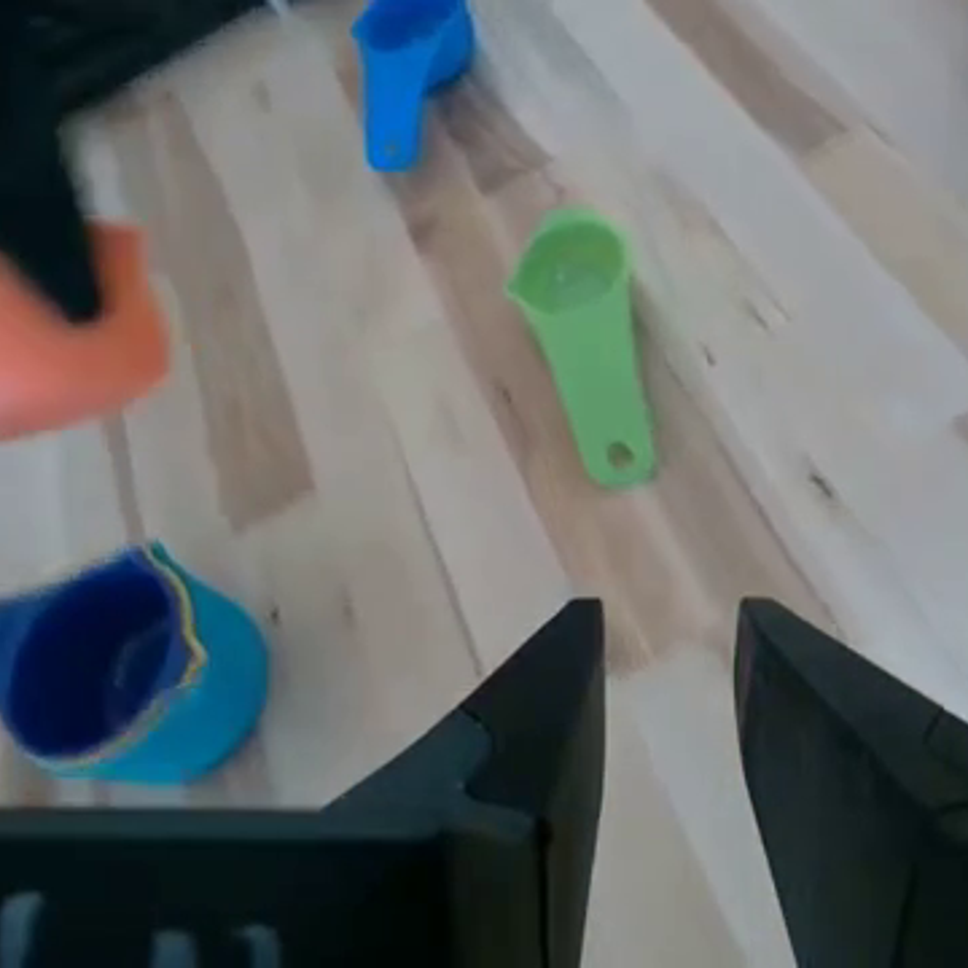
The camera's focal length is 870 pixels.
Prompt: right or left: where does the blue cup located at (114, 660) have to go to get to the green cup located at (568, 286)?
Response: Right

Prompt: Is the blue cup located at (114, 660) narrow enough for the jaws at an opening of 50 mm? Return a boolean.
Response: False

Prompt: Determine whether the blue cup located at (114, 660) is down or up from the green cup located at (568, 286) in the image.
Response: Down

